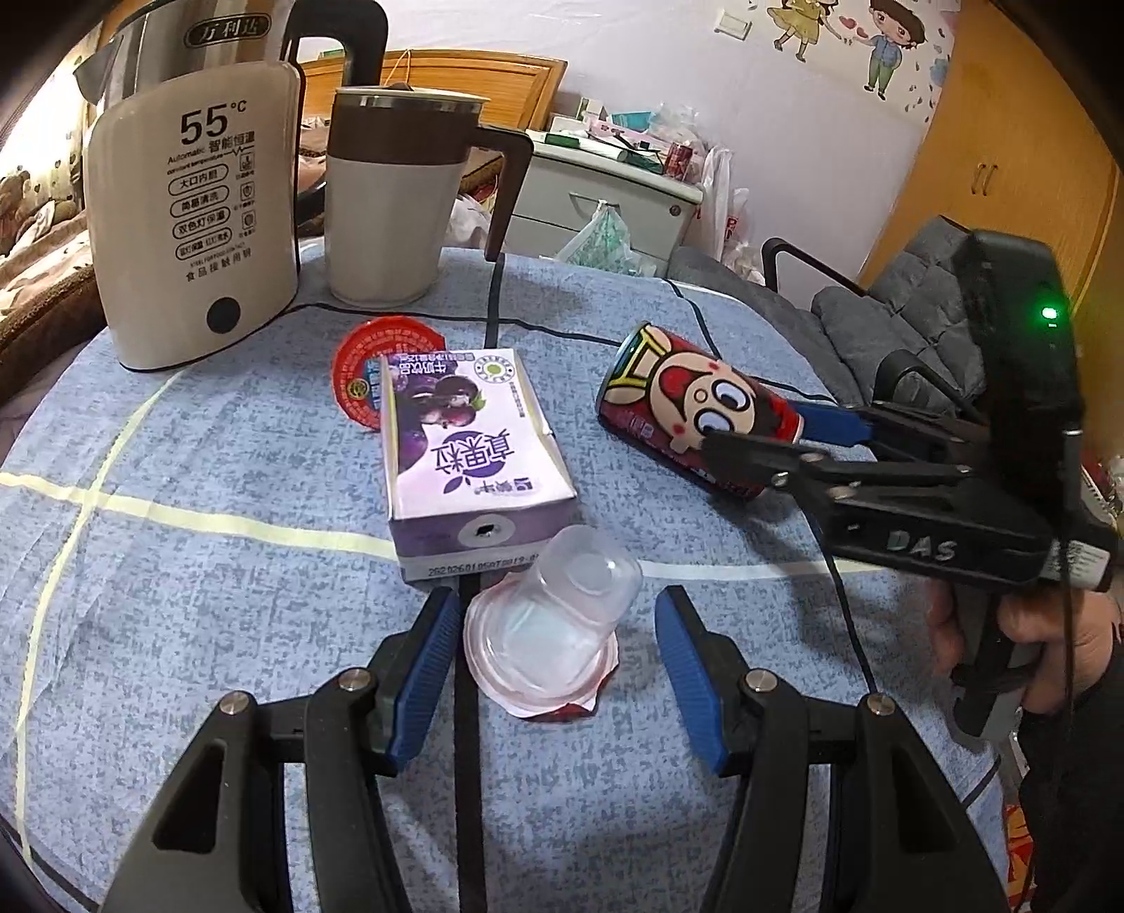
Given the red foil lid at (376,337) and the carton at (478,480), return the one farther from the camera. the red foil lid
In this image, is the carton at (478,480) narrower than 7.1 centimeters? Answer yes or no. yes
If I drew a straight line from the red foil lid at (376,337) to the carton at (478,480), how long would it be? 7.4 centimeters
